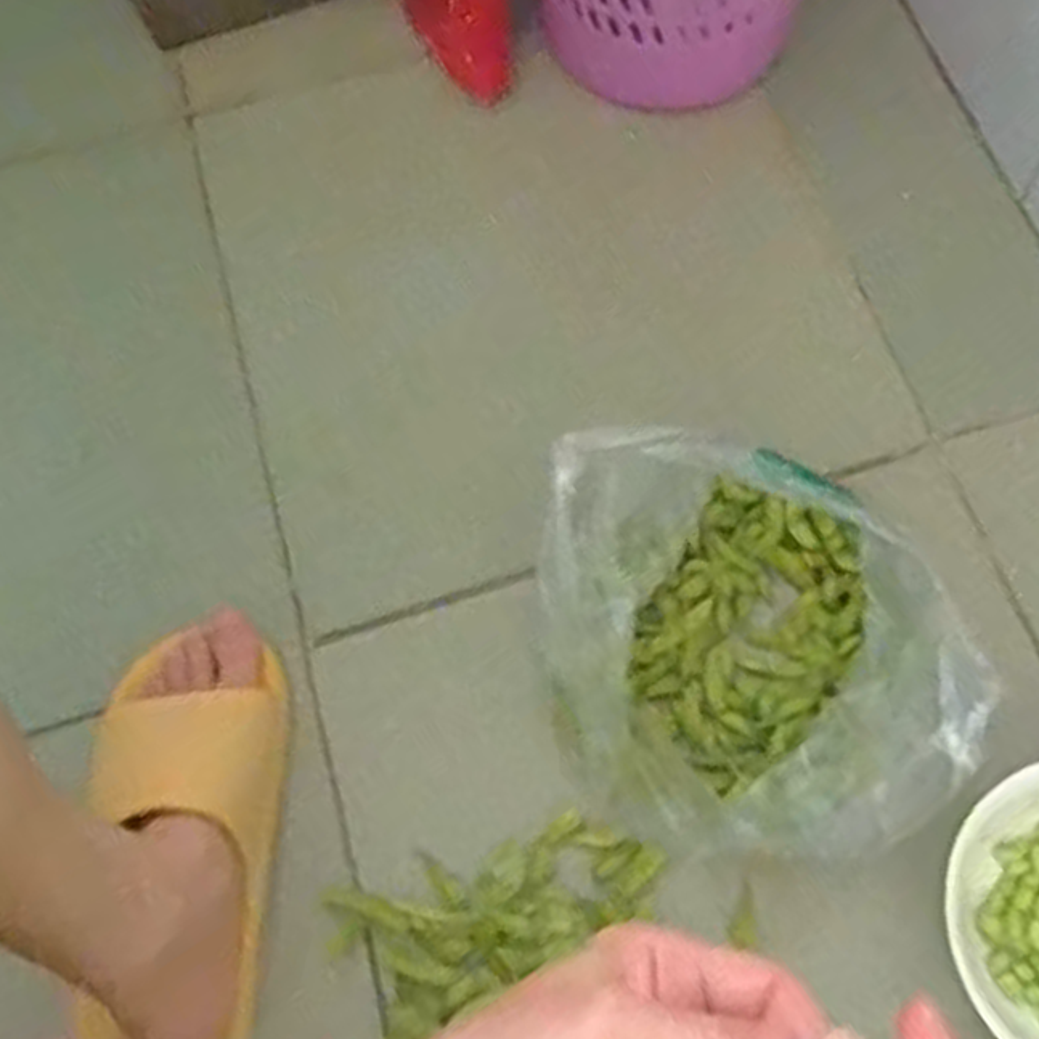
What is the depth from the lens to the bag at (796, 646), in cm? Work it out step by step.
Edge pixels: (542, 663), (989, 663)
True span parallel to the image plane ~ 22.9 cm
Span in pixels = 989 - 542 = 447 px
Focal length ~ 1210 px
Depth = focal length * true span / span in pixels = 1210 * 22.9 / 447 = 62.0 cm
